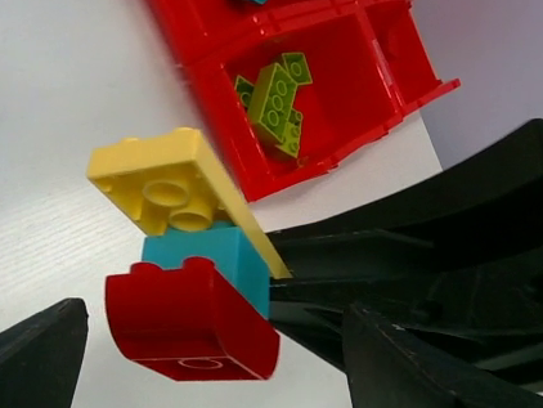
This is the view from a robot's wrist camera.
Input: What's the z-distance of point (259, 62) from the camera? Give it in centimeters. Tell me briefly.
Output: 46.0cm or so.
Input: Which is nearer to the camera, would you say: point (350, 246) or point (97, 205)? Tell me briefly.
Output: Pretty sure it's point (350, 246).
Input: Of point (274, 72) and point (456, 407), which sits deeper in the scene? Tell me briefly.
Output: Point (274, 72) is the more distant one.
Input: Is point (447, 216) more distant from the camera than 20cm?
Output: nope
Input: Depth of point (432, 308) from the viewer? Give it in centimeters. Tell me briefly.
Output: 15.5cm or so.
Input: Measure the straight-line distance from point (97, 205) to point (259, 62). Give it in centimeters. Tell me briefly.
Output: That's roughly 20.1cm.
